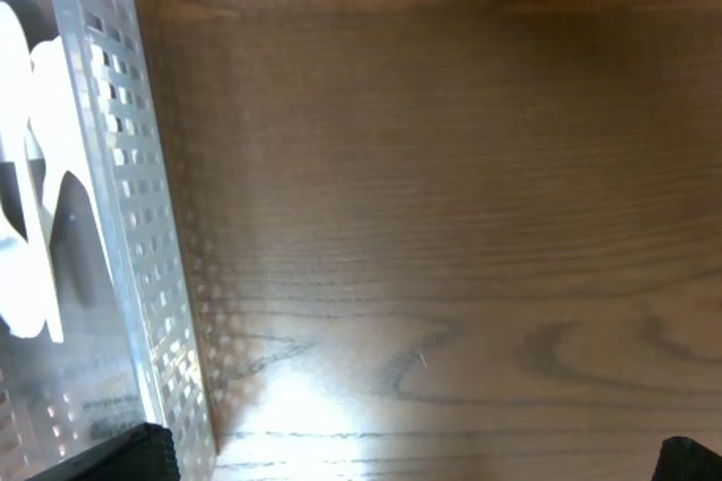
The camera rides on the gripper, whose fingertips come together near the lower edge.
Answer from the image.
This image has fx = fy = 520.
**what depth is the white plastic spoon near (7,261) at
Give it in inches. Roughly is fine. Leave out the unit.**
10

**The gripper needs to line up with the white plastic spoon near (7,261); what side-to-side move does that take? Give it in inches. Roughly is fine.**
left by 8

